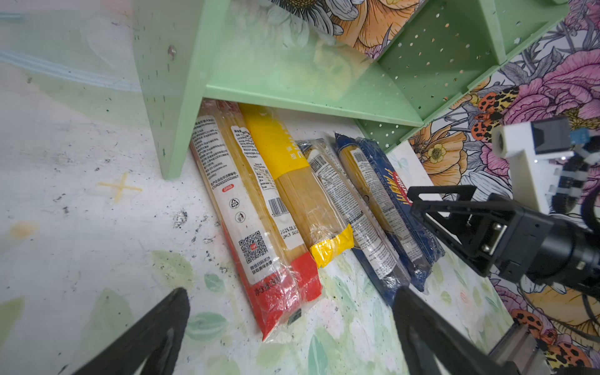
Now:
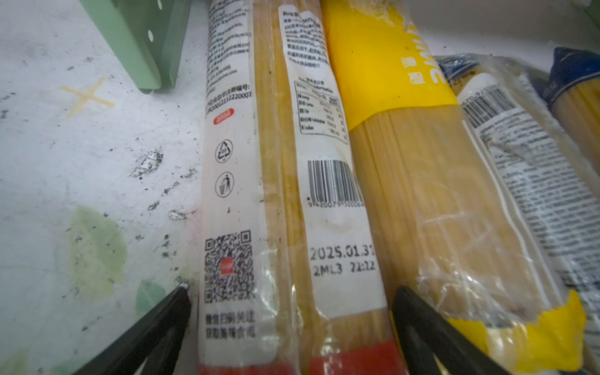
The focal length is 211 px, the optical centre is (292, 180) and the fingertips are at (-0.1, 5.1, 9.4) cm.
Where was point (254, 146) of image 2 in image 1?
[248, 199]
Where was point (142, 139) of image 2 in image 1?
[170, 206]
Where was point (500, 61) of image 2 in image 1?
[318, 141]
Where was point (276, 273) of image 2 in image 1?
[272, 241]
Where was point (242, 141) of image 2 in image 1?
[243, 198]
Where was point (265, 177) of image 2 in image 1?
[257, 210]
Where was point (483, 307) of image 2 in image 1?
[327, 234]
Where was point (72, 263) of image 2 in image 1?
[165, 279]
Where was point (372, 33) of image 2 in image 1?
[271, 135]
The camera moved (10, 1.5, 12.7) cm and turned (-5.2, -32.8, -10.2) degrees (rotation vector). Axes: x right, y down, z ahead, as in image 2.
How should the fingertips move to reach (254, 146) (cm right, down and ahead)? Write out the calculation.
Match in image 1: (248, 199)
Lens distortion: small
With the camera's turn undone = (248, 199) rotated by (5.2, 32.8, 10.2) degrees = (371, 183)
Disparity in x = 371 - 254 = 117 px
Pixels from centre = 371 - 292 = 79 px
Depth = (focal length · move right - pixels from centre · move ahead) / disparity = (211 · 10 - 79 · 12.7) / 117 = (2110 - 1003.3) / 117 = 1106.7 / 117 = 9.5 cm
Right of the camera = (x - centre x) · depth / focal length = (254 - 292) · 9.5 / 211 = -1.7 cm
Down from the camera = (y - centre y) · depth / focal length = (146 - 180) · 9.5 / 211 = -1.5 cm
Offset = (right, down, depth) - fingertips = (-1.7, -1.5, 9.5) - (-0.1, 5.1, 9.4) = (-1.6, -6.6, 0.1) cm
Between the fingers? no
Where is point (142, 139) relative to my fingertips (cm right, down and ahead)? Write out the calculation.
Match in image 1: (170, 206)
Lens distortion: small
With the camera's turn undone = (170, 206) rotated by (5.2, 32.8, 10.2) degrees = (301, 175)
Disparity in x = 301 - 142 = 159 px
Pixels from centre = 301 - 292 = 9 px
Depth = (focal length · move right - pixels from centre · move ahead) / disparity = (211 · 10 - 9 · 12.7) / 159 = (2110 - 114.3) / 159 = 1995.7 / 159 = 12.6 cm
Right of the camera ≈ -9.0 cm
Down from the camera ≈ -2.3 cm
Offset = (right, down, depth) - fingertips = (-9.0, -2.3, 12.6) - (-0.1, 5.1, 9.4) = (-8.9, -7.4, 3.2) cm
Between the fingers? no
